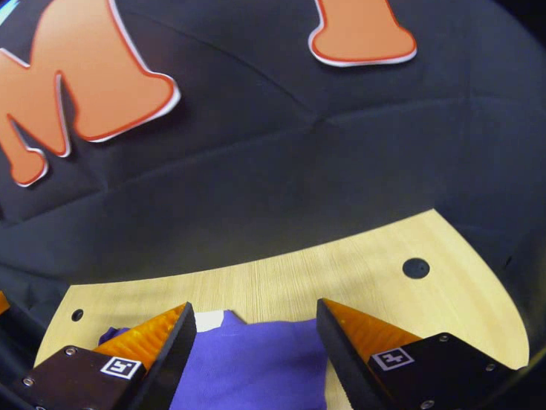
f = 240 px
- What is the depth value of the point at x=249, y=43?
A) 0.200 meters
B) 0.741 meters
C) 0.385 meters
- A
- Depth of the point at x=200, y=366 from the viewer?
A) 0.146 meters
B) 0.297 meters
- B
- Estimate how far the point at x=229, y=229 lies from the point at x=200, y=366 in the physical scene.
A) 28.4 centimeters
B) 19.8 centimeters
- A
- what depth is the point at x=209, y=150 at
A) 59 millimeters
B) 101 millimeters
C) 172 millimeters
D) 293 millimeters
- D
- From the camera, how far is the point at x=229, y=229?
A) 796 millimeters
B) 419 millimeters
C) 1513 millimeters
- B
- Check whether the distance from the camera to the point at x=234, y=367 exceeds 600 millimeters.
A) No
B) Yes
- A
